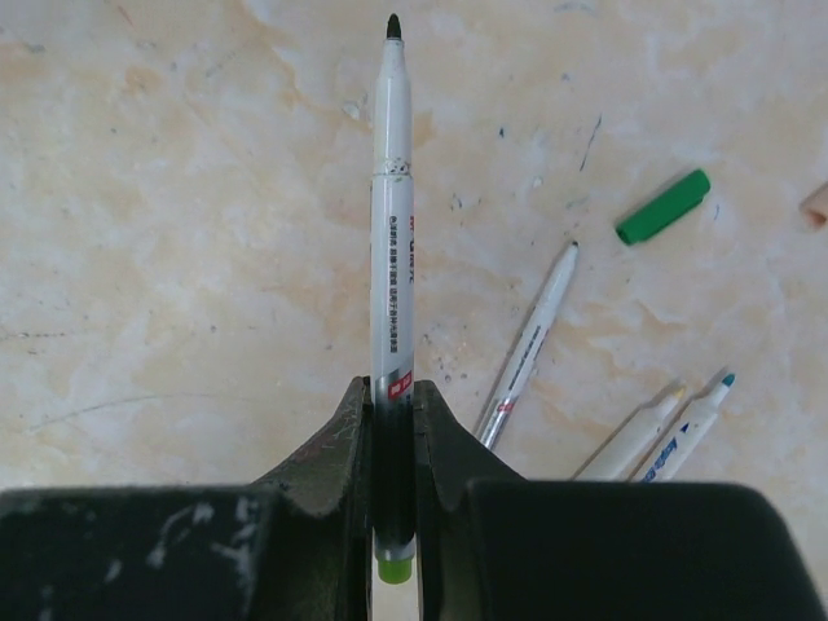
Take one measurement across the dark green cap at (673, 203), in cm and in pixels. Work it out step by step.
Physical size ~ 4.3 cm
Endpoints: (621, 240), (708, 179)
Apparent size = sqrt((708 - 621)**2 + (240 - 179)**2) = 106 px
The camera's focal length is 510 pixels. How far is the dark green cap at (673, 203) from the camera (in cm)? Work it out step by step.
Depth = focal length * physical size / apparent size = 510 * 4.3 / 106 = 20.7 cm
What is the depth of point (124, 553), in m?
0.031
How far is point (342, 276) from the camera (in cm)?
22.0
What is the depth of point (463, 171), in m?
0.216
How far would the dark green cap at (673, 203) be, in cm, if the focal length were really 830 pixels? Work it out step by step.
Depth = focal length * physical size / apparent size = 830 * 4.3 / 106 = 33.7 cm
